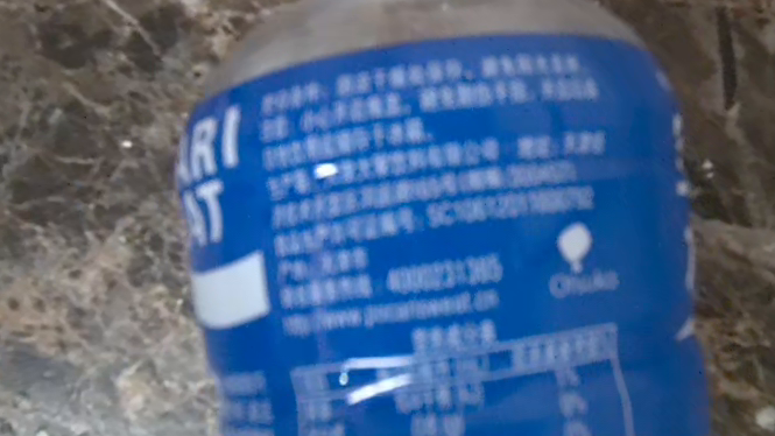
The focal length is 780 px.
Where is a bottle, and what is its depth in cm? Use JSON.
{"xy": [429, 159], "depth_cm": 7.1}
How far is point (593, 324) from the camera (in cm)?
7.4
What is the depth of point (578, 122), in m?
0.076
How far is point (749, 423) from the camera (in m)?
0.137
